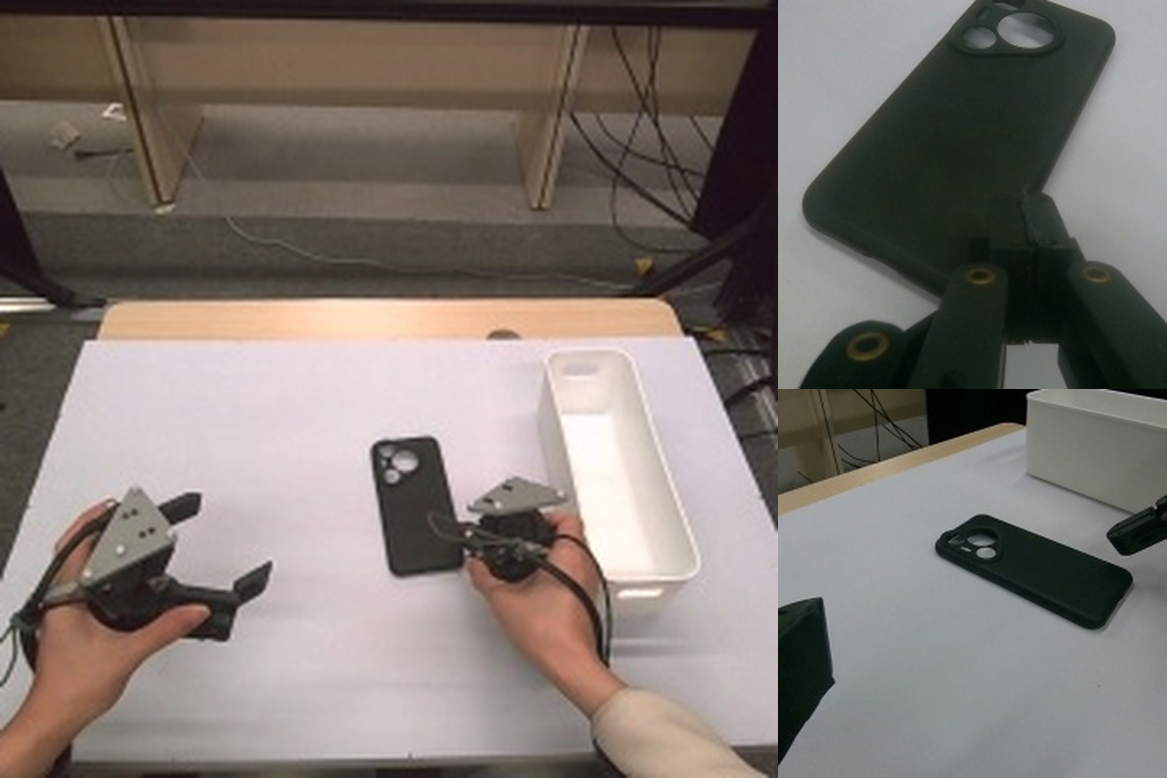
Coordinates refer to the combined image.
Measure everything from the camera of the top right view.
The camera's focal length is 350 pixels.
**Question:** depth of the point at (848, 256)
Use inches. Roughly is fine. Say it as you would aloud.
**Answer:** Five inches

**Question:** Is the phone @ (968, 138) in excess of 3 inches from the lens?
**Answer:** Yes

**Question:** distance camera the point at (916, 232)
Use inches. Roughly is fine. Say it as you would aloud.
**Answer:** Five inches

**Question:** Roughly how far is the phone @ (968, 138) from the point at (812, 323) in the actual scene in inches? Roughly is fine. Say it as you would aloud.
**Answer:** Three inches

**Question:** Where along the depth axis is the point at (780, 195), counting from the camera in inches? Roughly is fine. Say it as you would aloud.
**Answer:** Six inches

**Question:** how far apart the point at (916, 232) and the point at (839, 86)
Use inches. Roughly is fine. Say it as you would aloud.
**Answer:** Four inches

